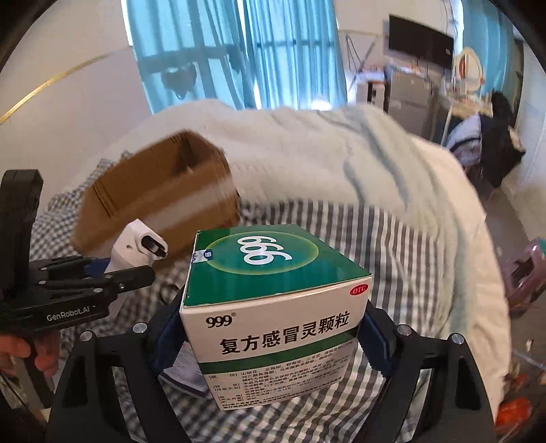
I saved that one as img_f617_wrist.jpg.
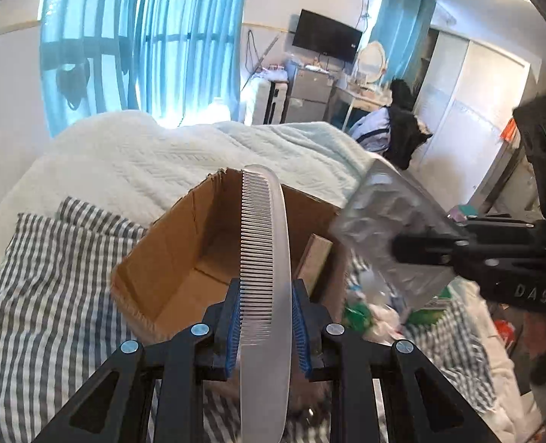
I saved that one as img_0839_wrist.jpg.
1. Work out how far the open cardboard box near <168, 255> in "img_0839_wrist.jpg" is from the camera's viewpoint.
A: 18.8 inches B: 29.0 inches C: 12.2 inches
C
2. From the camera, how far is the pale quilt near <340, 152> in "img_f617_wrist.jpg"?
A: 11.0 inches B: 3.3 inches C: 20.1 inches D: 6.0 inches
C
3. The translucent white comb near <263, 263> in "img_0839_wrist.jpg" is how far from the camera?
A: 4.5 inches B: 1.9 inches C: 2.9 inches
A
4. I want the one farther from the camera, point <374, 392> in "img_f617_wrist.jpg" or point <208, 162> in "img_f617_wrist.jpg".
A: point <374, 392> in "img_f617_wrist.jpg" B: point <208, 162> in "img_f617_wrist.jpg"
B
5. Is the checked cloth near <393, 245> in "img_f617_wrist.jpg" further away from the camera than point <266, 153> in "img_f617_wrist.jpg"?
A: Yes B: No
B
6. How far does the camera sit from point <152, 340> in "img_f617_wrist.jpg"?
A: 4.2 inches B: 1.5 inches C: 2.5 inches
C
